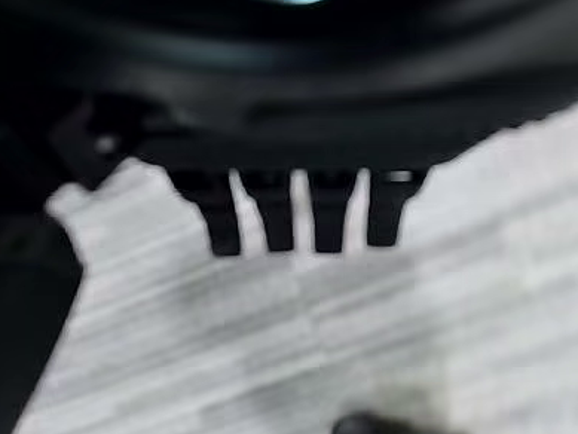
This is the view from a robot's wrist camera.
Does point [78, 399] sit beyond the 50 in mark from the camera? No
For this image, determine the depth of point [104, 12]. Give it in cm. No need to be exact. Roughly 5 cm
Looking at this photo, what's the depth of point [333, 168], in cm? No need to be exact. Roughly 9 cm
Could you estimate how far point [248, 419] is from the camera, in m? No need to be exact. Roughly 0.60 m
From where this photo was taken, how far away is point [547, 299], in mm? Roughly 507 mm
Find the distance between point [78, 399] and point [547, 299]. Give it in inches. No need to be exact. Roughly 27 in
